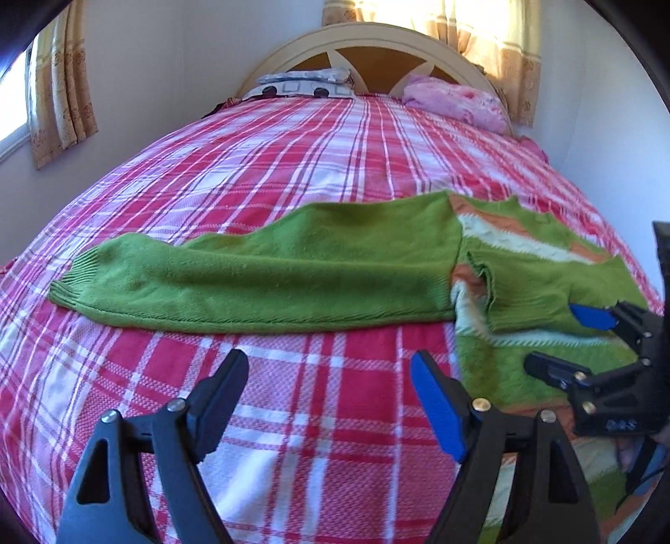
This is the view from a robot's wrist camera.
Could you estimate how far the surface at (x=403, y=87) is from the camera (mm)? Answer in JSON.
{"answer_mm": 1166}

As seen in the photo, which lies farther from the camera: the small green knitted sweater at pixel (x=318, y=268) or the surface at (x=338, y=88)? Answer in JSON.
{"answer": "surface at (x=338, y=88)"}

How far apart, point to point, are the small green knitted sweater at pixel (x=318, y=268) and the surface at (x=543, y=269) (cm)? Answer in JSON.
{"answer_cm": 21.3}

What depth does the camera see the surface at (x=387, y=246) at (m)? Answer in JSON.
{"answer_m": 0.211}

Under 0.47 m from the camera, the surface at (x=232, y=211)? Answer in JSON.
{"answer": true}

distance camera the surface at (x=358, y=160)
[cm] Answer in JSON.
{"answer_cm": 35.2}

